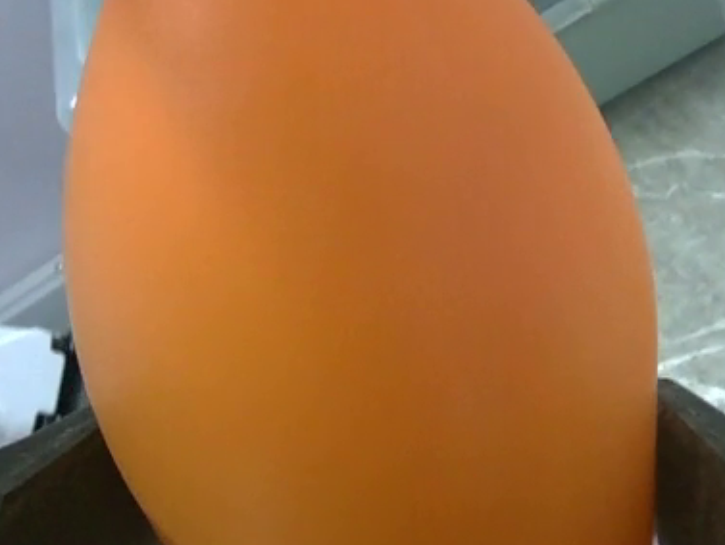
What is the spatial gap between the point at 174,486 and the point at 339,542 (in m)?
0.020

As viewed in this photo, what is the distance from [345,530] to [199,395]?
0.022 meters

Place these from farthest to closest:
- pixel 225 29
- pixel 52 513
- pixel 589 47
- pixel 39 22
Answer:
pixel 39 22 > pixel 589 47 > pixel 52 513 > pixel 225 29

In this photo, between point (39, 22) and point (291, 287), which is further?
point (39, 22)

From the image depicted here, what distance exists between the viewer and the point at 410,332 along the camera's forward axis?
3.42 inches

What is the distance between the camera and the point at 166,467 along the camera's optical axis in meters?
0.098

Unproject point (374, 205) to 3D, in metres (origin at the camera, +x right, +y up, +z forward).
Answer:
(0.001, 0.007, 0.084)

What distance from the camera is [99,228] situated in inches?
3.68

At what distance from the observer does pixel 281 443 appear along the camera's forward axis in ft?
0.296

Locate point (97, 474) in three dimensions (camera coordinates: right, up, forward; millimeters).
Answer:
(-36, -27, 116)

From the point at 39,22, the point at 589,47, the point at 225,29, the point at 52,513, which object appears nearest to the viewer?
the point at 225,29

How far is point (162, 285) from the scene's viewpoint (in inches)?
3.52

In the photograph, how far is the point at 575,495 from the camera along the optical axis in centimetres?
9.8

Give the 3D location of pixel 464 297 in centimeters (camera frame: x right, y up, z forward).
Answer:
(1.1, -0.3, 8.7)

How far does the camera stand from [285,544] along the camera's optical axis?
0.095 m

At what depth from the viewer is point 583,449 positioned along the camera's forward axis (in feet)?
0.319

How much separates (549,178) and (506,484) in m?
0.035

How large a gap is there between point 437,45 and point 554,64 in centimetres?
1.7

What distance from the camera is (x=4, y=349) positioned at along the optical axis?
0.448m

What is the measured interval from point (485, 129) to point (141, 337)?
0.141 ft

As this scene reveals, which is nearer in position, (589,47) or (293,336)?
(293,336)

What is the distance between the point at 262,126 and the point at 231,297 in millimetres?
18

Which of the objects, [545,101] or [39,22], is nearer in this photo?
[545,101]
